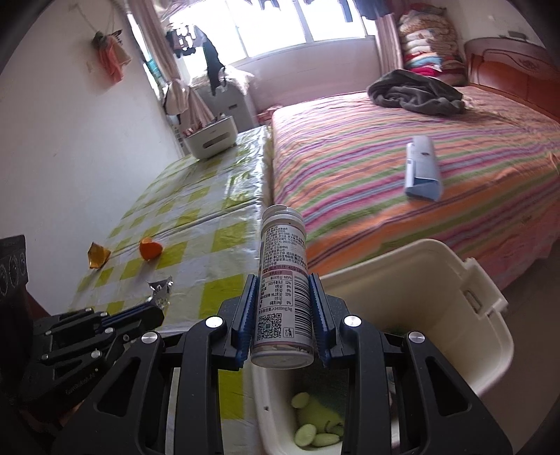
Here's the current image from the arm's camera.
> Would you say the surface at 161,92 or the surface at 360,76 is farther from the camera?
a: the surface at 360,76
b: the surface at 161,92
a: the surface at 360,76
> From where this photo was taken, how far away is the surface at 423,293?
a: 0.202 metres
b: 0.108 metres
a: 0.202 metres
> If I drew a straight line from the surface at 388,346 to the surface at 398,128, how long would it be?
a: 0.140 metres
b: 0.558 metres
c: 0.280 metres
d: 0.070 metres
b: 0.558 metres
> Please determine how far apart the surface at 360,76 and the surface at 403,292 are.
a: 1.577 metres
b: 2.852 metres
b: 2.852 metres
> i need the depth for the surface at 398,128
a: 0.454 metres
b: 0.879 metres
a: 0.454 metres
> Estimate depth: the surface at 403,292.
a: 0.106 metres
b: 0.205 metres
c: 0.028 metres
d: 0.055 metres
b: 0.205 metres
> What's the z-distance of the surface at 191,218 from the camera?
a: 0.418 metres
b: 0.195 metres
a: 0.418 metres
> What's the distance to the surface at 388,346 from the camera position?
a: 0.067 metres
b: 0.043 metres
a: 0.067 metres
